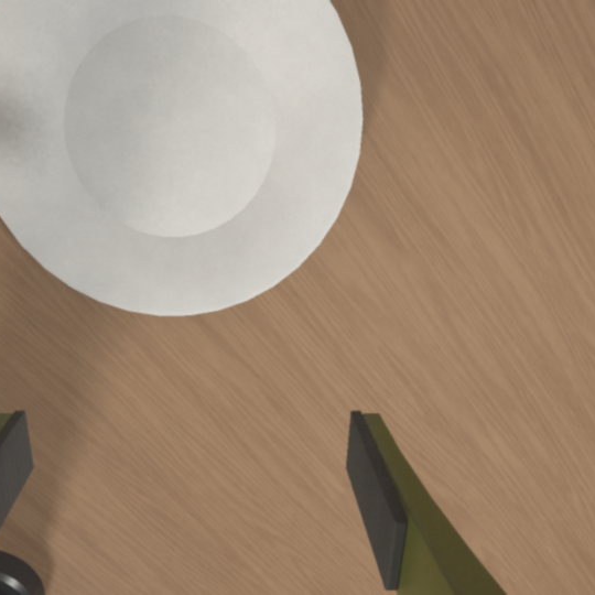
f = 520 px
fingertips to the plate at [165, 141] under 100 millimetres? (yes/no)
No.
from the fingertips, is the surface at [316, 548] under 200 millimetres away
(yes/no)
No.
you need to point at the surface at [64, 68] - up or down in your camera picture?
up
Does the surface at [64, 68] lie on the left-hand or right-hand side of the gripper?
left
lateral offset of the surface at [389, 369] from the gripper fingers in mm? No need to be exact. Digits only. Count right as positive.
115
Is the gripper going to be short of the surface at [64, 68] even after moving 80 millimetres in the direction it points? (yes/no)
Yes.
